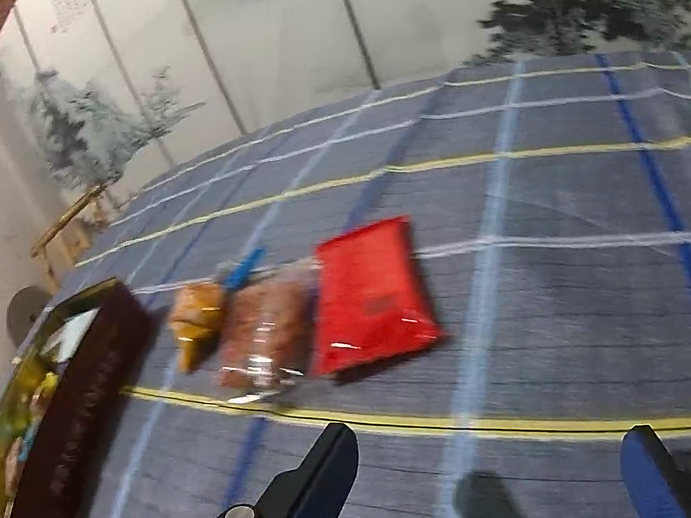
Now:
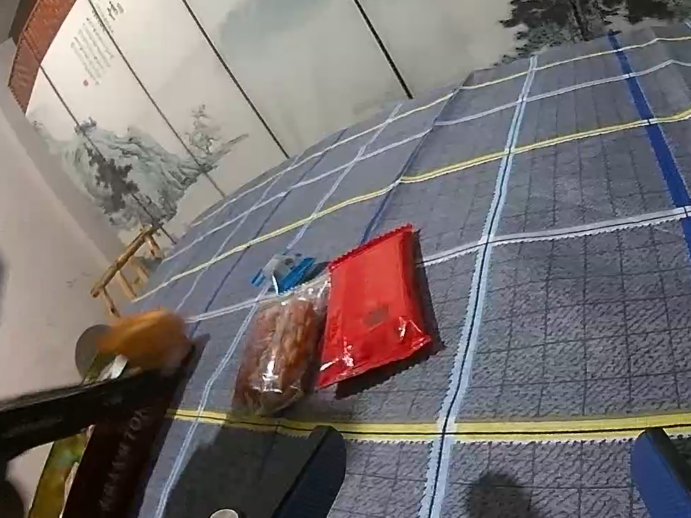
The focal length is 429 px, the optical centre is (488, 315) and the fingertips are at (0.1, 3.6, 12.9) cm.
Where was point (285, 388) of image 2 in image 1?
[276, 372]
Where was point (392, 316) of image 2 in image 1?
[395, 307]
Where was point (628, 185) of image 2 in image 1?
[625, 204]
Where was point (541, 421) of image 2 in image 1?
[561, 420]
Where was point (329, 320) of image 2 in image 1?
[323, 304]
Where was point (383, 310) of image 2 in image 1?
[385, 299]
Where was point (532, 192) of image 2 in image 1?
[530, 199]
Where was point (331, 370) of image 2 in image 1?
[329, 356]
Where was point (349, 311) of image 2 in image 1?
[345, 297]
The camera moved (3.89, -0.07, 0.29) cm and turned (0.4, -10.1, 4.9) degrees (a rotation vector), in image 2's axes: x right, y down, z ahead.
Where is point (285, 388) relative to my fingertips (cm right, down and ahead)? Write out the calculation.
Match in image 1: (276, 372)
Lens distortion: noticeable, but triangulation still works here
With the camera's turn undone = (276, 372) rotated by (-0.4, 10.1, -4.9) degrees = (368, 385)
Disparity in x = 368 - 285 = 83 px
Pixels from centre = 368 - 488 = -120 px
Depth = (focal length * move right - pixels from centre * move ahead) / disparity = (429 * 3.89 - (-120) * 0.29) / 83 = (1668.81 - (-34.8)) / 83 = 1703.61 / 83 = 20.5 cm
Right of the camera ≈ -10.6 cm
Down from the camera ≈ 3.8 cm
Offset = (right, down, depth) - fingertips = (-10.6, 3.8, 20.5) - (0.1, 3.6, 12.9) = (-10.7, 0.2, 7.6) cm
If I closed now, would that point be between the fingertips? no
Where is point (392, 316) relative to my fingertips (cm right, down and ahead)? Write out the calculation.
Match in image 1: (395, 307)
Lens distortion: small
With the camera's turn undone = (395, 307) rotated by (-0.4, 10.1, -4.9) degrees = (472, 315)
Disparity in x = 472 - 392 = 80 px
Pixels from centre = 472 - 488 = -16 px
Depth = (focal length * move right - pixels from centre * move ahead) / disparity = (429 * 3.89 - (-16) * 0.29) / 80 = (1668.81 - (-4.64)) / 80 = 1673.45 / 80 = 20.9 cm
Right of the camera = (x - centre x) * depth / focal length = (392 - 488) * 20.9 / 429 = -4.7 cm
Down from the camera = (y - centre y) * depth / focal length = (316 - 315) * 20.9 / 429 = 0.0 cm
Offset = (right, down, depth) - fingertips = (-4.7, 0.0, 20.9) - (0.1, 3.6, 12.9) = (-4.8, -3.6, 8.0) cm
If I closed now, would that point be between the fingertips? no
